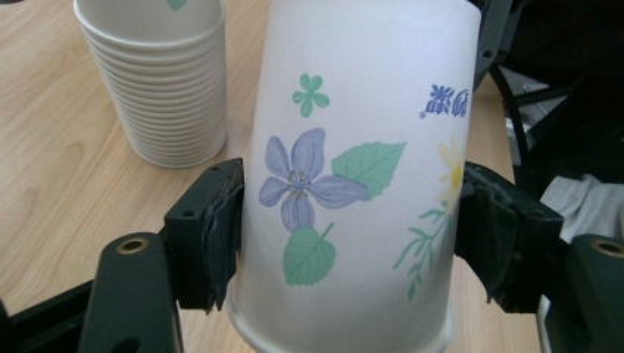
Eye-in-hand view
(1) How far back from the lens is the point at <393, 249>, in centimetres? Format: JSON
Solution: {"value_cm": 6.7}
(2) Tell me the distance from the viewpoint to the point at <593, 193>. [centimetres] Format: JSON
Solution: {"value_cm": 29.2}
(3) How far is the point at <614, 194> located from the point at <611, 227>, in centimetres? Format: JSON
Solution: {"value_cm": 3.8}
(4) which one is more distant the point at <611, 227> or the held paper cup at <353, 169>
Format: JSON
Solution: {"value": "point at <611, 227>"}
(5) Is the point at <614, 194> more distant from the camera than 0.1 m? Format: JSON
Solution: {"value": true}
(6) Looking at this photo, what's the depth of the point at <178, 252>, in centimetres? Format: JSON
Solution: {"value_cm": 6.6}
